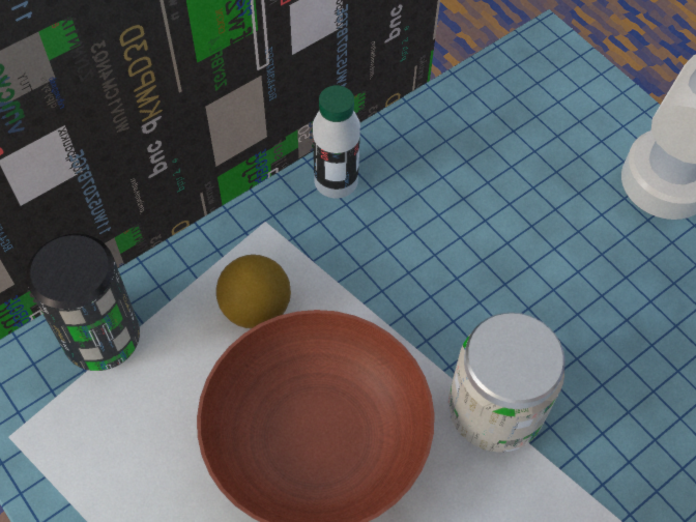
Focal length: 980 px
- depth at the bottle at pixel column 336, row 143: 0.857 m.
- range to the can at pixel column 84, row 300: 0.734 m.
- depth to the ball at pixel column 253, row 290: 0.808 m.
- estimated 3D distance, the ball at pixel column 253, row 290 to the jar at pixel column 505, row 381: 0.223 m.
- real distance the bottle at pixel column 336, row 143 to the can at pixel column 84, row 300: 0.259 m.
